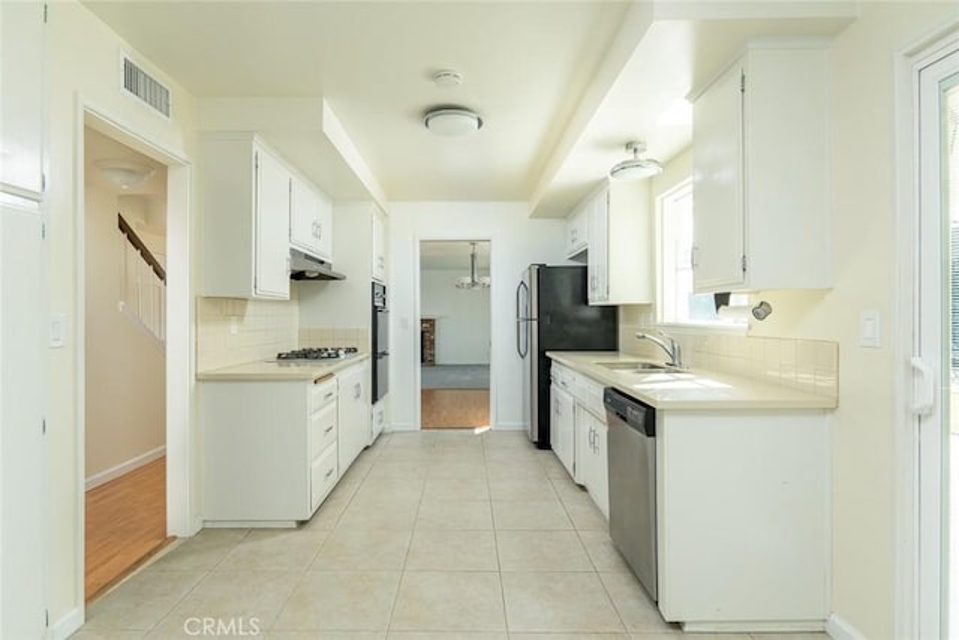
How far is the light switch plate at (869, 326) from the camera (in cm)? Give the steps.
Edge pixels: (870, 310), (870, 347)
Actual span ≈ 12.9 cm
Span in the image = 347 - 310 = 37 px
Focal length ≈ 490 px
Depth = focal length × actual span / span in the image = 490 × 12.9 / 37 = 170.8 cm
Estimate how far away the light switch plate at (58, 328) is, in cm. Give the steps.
Edge pixels: (57, 312), (57, 347)
Actual span ≈ 13.2 cm
Span in the image = 347 - 312 = 35 px
Depth = focal length × actual span / span in the image = 490 × 13.2 / 35 = 184.8 cm
